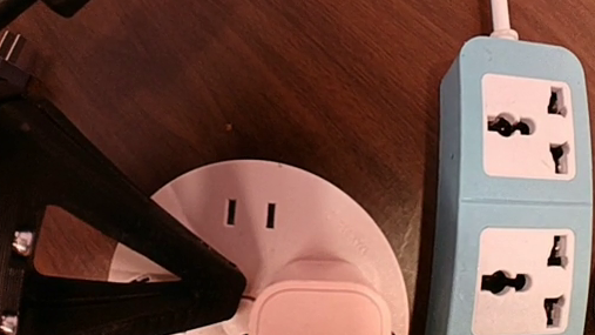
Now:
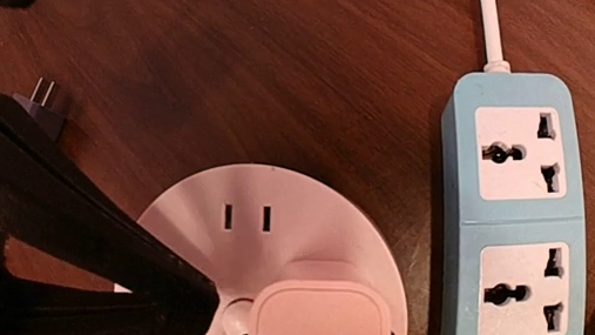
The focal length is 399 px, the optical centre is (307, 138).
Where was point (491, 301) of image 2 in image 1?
[488, 289]
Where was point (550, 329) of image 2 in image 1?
[549, 324]
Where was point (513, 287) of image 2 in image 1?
[513, 275]
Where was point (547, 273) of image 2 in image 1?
[550, 262]
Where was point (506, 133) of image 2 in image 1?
[514, 104]
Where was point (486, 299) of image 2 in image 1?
[483, 287]
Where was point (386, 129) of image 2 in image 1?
[378, 95]
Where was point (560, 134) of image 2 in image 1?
[571, 111]
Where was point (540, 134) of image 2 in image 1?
[550, 109]
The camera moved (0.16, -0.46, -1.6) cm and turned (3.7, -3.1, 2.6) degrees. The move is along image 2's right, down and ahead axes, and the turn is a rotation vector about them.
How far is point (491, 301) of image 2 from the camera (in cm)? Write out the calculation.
Same point in image 1: (488, 289)
Lens distortion: too large to triangulate
Estimated depth ≈ 11.7 cm
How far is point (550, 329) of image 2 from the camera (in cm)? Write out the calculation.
Same point in image 1: (549, 324)
Lens distortion: too large to triangulate
Estimated depth ≈ 11.0 cm
